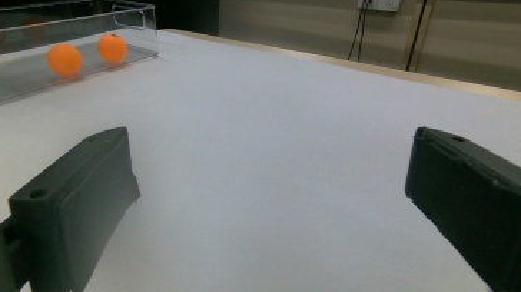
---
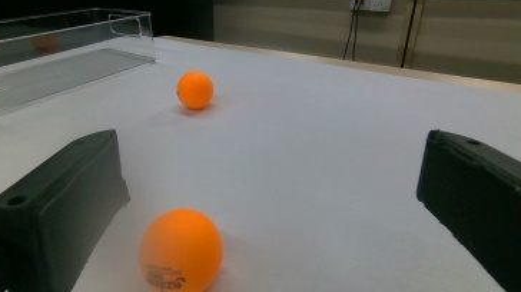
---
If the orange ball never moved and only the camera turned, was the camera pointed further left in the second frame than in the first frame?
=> yes
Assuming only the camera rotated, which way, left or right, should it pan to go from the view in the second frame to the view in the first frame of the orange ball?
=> right
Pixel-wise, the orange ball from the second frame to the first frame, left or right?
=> left
